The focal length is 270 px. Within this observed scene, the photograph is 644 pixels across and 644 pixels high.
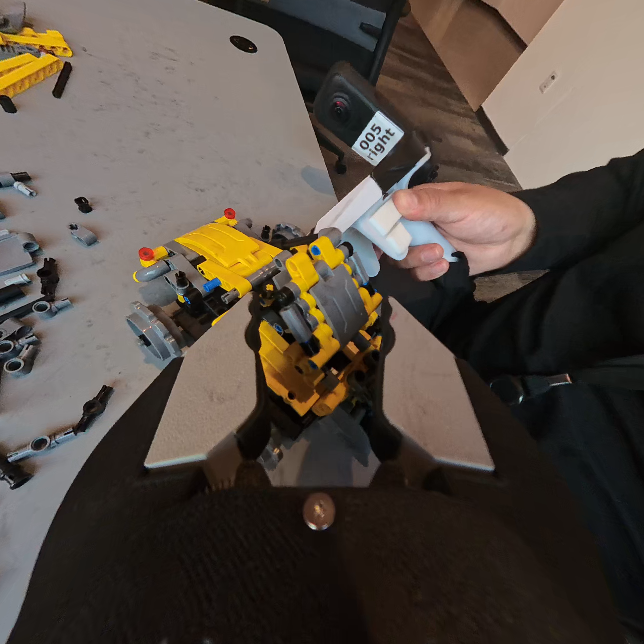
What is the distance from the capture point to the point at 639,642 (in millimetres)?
186

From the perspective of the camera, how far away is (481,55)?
2.964 meters

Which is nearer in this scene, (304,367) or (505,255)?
(304,367)

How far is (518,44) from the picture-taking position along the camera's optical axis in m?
2.839

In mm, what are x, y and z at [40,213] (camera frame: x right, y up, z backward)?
(-188, 72, -181)

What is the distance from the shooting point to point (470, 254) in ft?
0.810

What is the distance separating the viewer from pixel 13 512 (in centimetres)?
12.2

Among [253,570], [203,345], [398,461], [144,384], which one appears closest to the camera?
[253,570]

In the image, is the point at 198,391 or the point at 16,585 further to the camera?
the point at 16,585

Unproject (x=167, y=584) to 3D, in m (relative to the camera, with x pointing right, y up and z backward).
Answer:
(-0.024, -0.040, -0.041)

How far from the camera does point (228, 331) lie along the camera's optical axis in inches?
4.04

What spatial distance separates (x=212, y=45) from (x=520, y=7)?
14.575 ft

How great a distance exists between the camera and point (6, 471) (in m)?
0.123

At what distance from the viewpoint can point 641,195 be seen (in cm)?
25.2

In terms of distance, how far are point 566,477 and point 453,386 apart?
0.221 m

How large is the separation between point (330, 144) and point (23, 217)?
4.471 feet

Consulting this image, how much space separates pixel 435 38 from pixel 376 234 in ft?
15.168
